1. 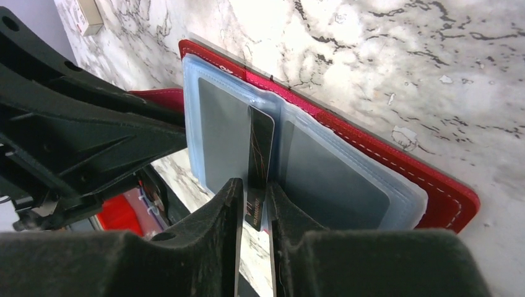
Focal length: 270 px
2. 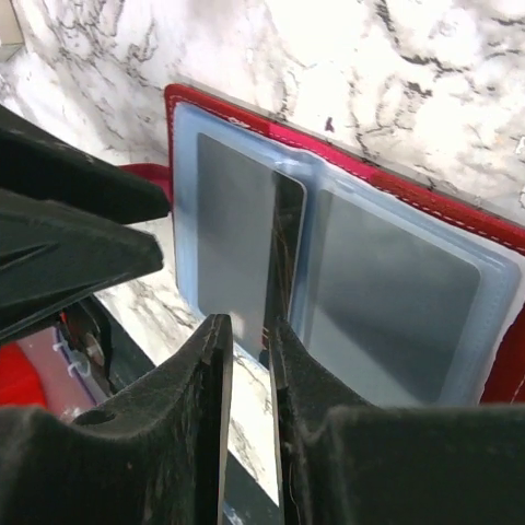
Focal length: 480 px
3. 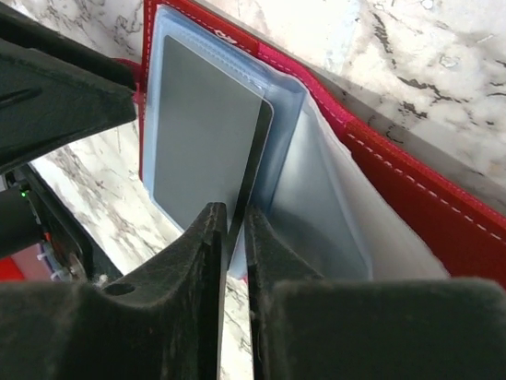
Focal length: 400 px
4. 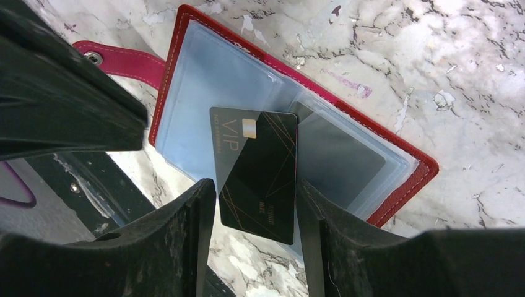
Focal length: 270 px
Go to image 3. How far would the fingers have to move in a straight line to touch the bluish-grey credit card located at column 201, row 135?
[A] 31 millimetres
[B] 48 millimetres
[A]
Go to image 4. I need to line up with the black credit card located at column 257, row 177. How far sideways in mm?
Right by 1 millimetre
